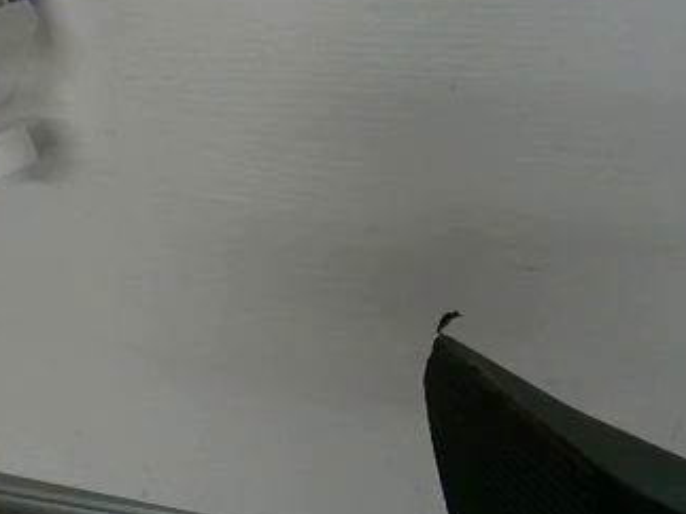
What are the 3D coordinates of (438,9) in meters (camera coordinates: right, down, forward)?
(0.033, -0.088, 0.305)

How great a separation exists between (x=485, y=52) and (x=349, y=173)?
0.222ft

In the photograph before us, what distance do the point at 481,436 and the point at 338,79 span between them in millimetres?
220

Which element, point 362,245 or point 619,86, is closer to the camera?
point 619,86

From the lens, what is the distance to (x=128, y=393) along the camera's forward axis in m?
0.396

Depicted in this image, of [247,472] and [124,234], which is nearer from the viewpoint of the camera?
[124,234]

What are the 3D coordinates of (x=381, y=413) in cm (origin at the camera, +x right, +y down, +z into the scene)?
(1.6, 6.9, 37.8)

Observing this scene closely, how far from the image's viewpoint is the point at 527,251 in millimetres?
338

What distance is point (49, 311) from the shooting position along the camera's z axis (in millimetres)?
383

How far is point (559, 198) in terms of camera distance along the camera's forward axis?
1.073 ft

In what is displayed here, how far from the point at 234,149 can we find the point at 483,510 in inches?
9.42

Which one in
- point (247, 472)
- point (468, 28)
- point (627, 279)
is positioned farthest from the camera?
point (247, 472)

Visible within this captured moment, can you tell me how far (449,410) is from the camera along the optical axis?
0.447 feet

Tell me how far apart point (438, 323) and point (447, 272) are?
24 millimetres

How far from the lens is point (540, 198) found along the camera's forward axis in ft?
1.077

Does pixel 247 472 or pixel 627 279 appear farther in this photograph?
pixel 247 472

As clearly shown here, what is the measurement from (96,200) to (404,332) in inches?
5.69

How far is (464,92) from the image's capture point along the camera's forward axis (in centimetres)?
31.6

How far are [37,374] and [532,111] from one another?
0.856 ft

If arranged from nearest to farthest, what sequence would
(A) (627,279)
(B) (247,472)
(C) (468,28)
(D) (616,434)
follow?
1. (D) (616,434)
2. (C) (468,28)
3. (A) (627,279)
4. (B) (247,472)

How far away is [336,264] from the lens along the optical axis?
0.351 m

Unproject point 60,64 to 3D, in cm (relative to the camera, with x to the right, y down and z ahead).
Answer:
(-11.7, -8.0, 33.2)

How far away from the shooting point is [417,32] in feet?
1.014
